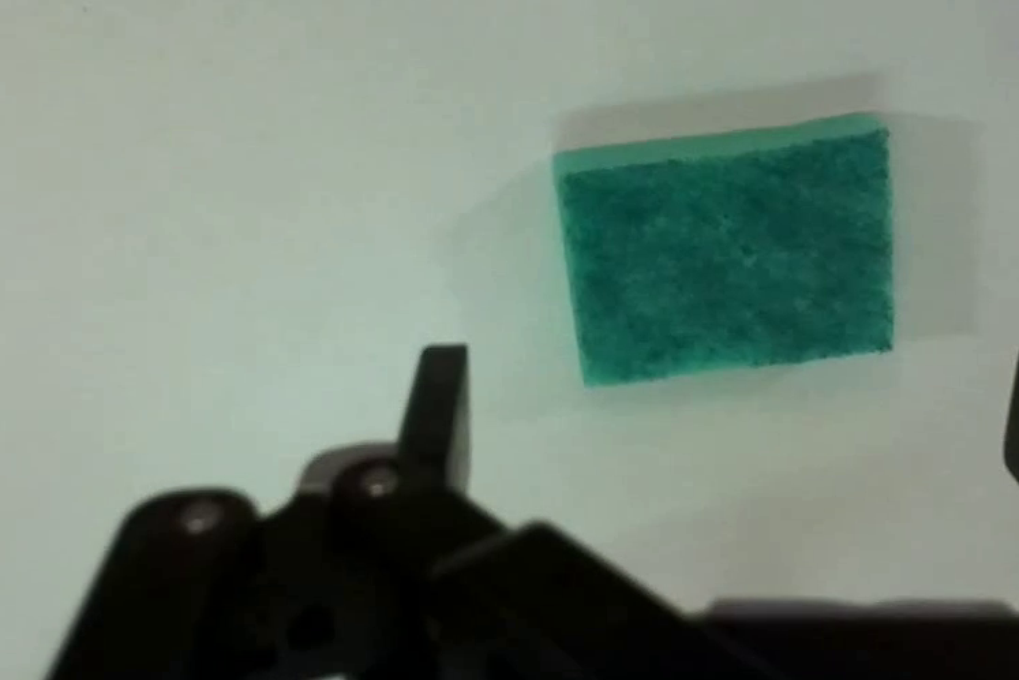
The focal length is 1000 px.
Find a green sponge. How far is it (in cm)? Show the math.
Pixel: (725, 224)
Opposite edges: (568, 270), (890, 230)
Size in the image = √((890 − 568)² + (270 − 230)²) = 324 px
True size ≈ 8.7 cm
Depth = focal length × true size ÷ size in the image = 1000 × 8.7 ÷ 324 = 26.9 cm
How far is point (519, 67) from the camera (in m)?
0.251
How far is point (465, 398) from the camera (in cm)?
13.9
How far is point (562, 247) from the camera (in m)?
0.269
